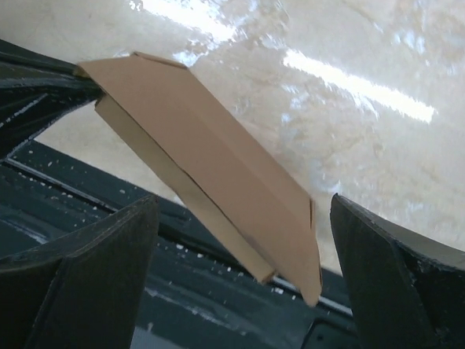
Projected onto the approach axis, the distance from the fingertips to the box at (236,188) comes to 31 mm.
